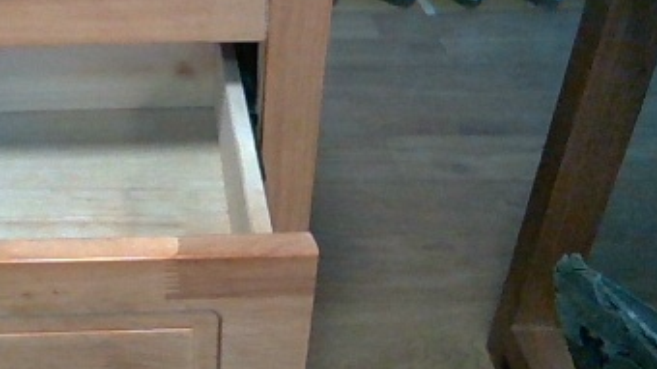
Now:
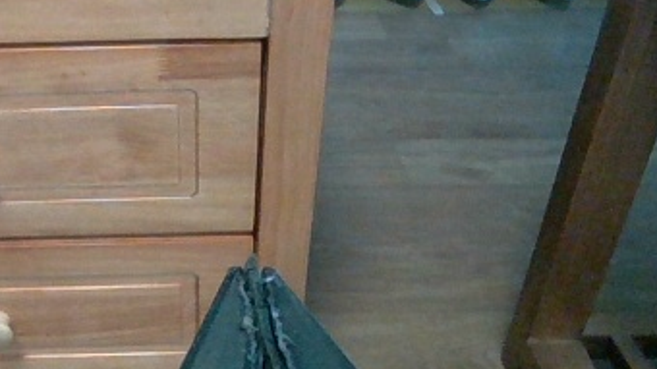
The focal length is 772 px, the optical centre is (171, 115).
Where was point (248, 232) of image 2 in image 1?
hidden
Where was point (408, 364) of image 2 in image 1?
[397, 351]
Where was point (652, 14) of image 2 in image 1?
[628, 14]
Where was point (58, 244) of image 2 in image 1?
hidden
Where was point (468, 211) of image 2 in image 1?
[457, 205]
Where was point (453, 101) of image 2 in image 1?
[443, 98]
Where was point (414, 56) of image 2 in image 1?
[406, 54]
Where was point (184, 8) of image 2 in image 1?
[181, 8]
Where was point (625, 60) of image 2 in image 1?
[602, 59]
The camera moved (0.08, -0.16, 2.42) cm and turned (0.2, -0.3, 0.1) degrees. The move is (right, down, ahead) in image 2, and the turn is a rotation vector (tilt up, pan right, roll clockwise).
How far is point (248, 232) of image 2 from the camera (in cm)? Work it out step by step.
Same point in image 1: hidden, so can't triangulate
Depth: about 53.4 cm
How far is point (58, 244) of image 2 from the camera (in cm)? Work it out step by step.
Same point in image 1: hidden, so can't triangulate
Depth: about 53.4 cm
